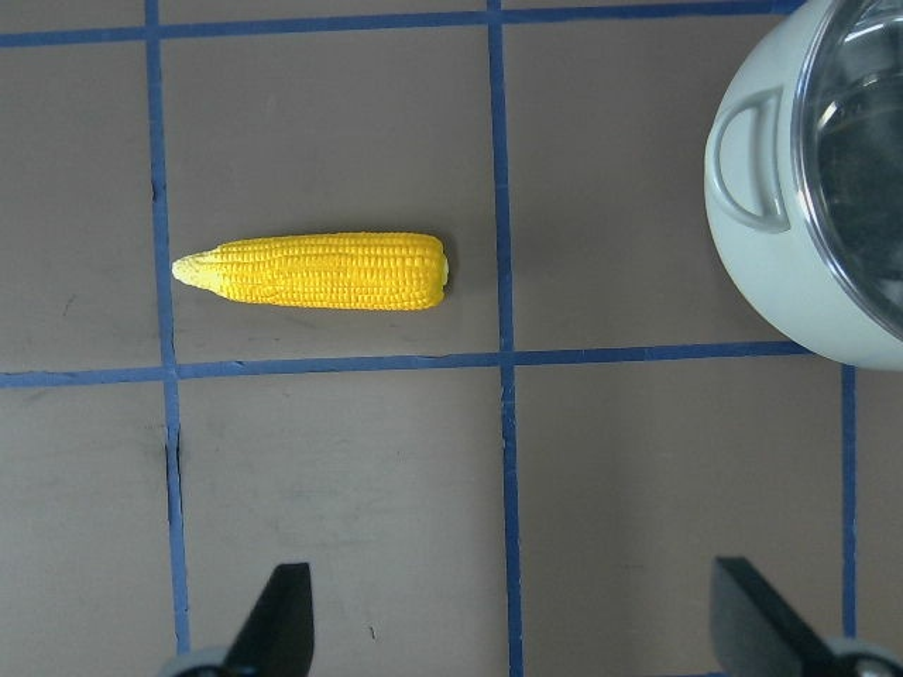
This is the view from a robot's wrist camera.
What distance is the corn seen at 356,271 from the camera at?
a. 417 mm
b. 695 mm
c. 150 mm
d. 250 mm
a
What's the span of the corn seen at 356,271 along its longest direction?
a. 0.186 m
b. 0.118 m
a
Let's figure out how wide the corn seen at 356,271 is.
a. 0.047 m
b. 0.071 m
a
